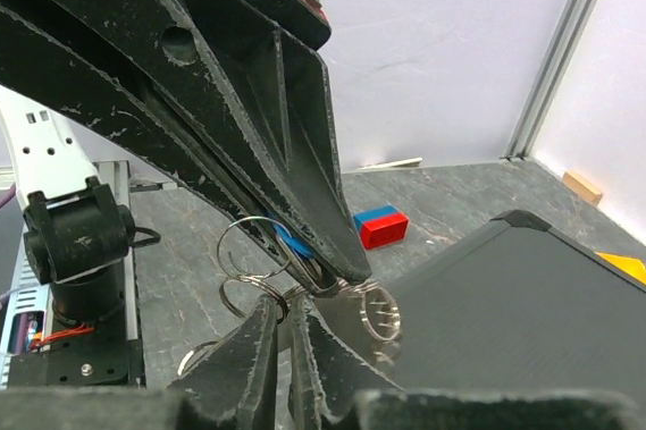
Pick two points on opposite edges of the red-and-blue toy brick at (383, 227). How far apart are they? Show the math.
Actual size ≈ 4.7 cm
Endpoints: (377, 208), (388, 243)
Apparent size = √((388 − 377)² + (243 − 208)²) = 37 px
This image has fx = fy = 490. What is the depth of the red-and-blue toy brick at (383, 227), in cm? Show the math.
Depth = focal length × actual size / apparent size = 490 × 4.7 / 37 = 62.2 cm
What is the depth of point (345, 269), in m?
0.139
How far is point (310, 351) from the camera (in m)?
0.098
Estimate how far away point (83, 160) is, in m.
0.414
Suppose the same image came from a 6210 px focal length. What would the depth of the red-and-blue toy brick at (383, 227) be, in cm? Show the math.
Depth = focal length × actual size / apparent size = 6210 × 4.7 / 37 = 788.8 cm
